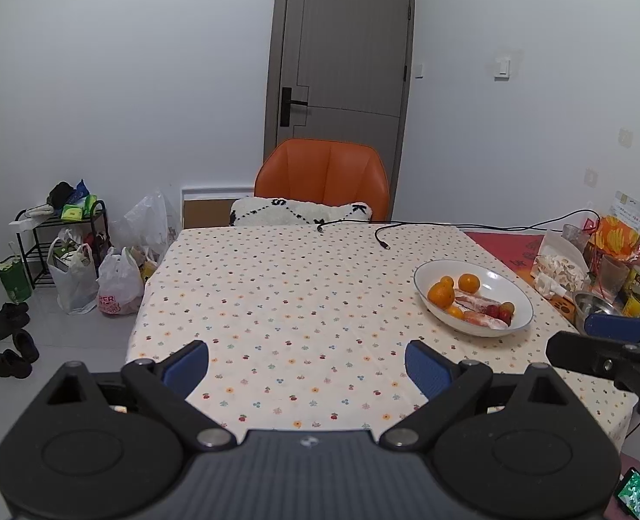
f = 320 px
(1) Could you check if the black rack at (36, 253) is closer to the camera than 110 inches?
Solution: yes
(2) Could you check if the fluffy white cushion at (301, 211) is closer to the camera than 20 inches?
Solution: no
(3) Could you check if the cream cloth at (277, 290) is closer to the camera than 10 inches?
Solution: no
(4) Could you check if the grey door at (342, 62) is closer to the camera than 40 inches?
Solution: no
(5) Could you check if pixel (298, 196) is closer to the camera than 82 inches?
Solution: yes
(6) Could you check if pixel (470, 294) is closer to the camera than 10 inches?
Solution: no
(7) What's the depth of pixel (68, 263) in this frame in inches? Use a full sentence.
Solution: Pixel (68, 263) lies at roughly 51 inches from the camera.
